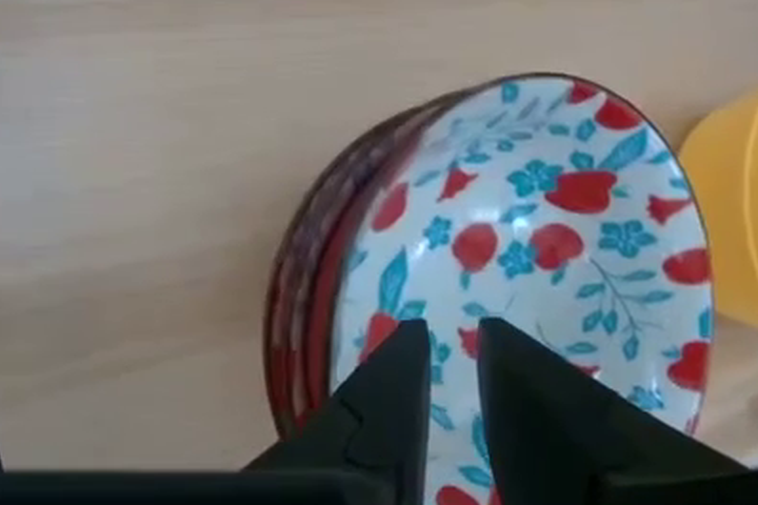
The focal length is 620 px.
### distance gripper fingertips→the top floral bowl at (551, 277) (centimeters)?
That's about 8.0 centimeters.

